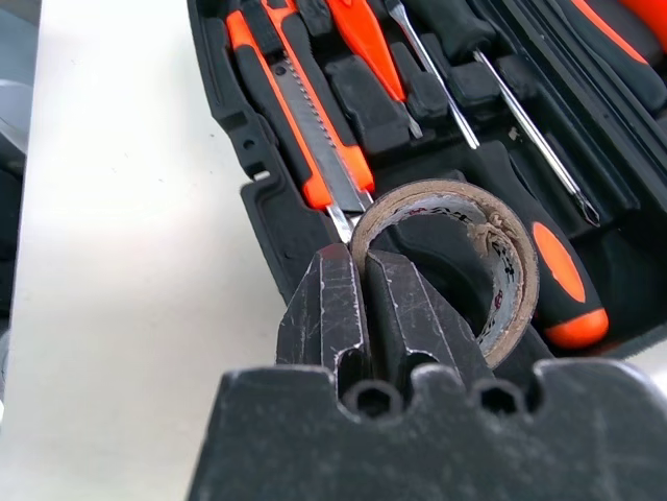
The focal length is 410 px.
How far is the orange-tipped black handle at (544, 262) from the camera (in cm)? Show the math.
True span ≈ 8.4 cm
Endpoints: (485, 143), (587, 346)
Span in the image = √((587 - 485)² + (346 - 143)²) = 227 px
Depth = focal length · true span / span in the image = 410 · 8.4 / 227 = 15.2 cm
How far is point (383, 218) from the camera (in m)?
0.100
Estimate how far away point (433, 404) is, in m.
0.049
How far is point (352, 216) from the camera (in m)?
0.163
